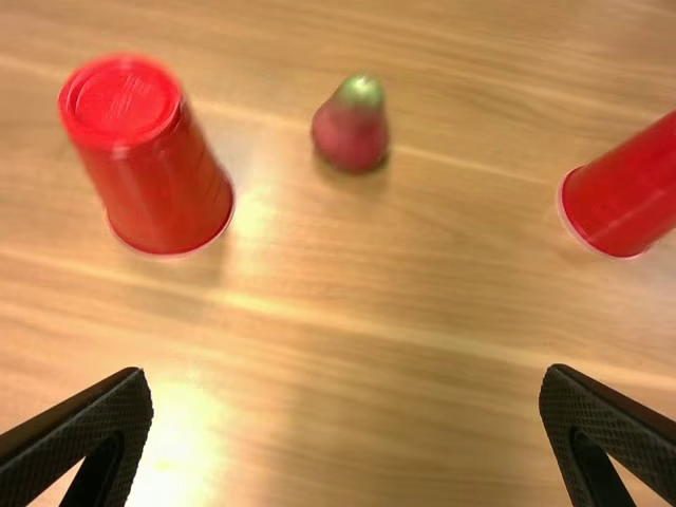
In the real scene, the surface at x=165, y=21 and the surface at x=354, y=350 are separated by 34.6 cm, point to point.
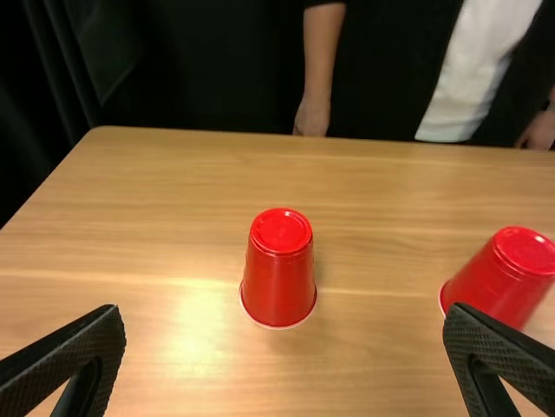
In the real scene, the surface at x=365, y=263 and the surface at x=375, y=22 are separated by 41.7 cm, point to point.
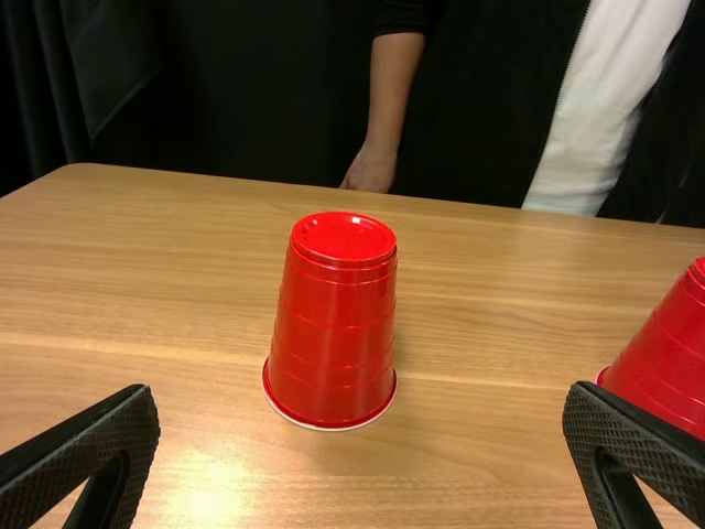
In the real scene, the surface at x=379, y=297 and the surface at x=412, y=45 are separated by 47.8 cm, point to point.
